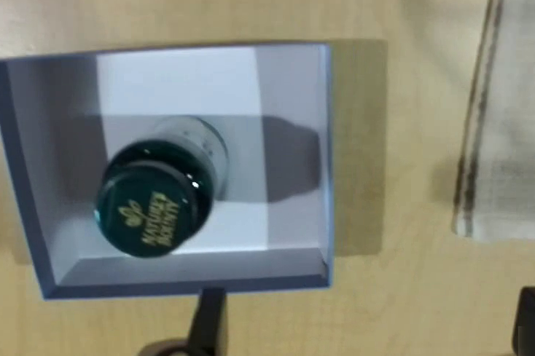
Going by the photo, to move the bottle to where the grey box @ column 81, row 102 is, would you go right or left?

Left.

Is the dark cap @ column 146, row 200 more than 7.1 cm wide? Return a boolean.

False

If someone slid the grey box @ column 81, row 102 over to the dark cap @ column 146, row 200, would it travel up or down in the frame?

Down.

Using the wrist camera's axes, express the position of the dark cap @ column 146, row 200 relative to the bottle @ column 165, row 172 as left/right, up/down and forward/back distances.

Left by 0.7 cm, down by 1.1 cm, back by 0.2 cm.

